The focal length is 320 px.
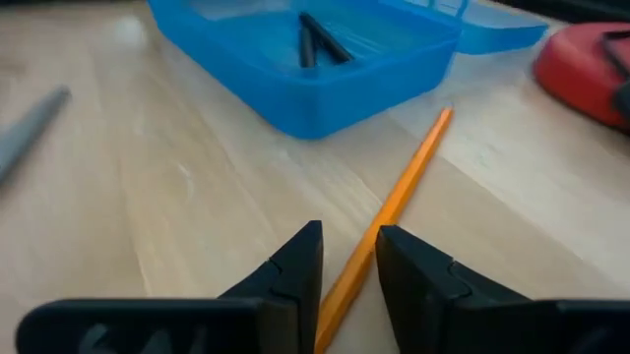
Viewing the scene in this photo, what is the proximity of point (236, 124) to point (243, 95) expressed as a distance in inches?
0.84

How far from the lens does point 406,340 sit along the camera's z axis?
80 mm

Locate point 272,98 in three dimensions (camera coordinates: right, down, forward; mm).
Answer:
(-23, -40, 159)

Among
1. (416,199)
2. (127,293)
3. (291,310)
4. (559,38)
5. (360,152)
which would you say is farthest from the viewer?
(559,38)

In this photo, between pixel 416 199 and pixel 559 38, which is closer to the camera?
pixel 416 199

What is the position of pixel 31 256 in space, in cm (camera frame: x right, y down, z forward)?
(-9.9, 2.7, 10.9)

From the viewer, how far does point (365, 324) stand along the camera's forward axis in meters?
0.10

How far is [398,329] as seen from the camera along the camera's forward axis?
0.278 ft

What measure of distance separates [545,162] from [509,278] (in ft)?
0.27

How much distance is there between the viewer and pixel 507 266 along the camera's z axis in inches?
4.44

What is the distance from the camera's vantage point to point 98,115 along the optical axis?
0.17 metres

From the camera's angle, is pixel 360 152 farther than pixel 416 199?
Yes

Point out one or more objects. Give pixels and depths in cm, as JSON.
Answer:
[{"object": "translucent blue supply box", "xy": [325, 59], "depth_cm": 23.5}]

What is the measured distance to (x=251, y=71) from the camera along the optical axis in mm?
160

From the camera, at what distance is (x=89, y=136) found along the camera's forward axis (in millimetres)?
159

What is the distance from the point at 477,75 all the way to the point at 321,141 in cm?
14.4

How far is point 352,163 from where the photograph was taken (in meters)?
0.15

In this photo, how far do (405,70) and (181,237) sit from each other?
0.14 metres
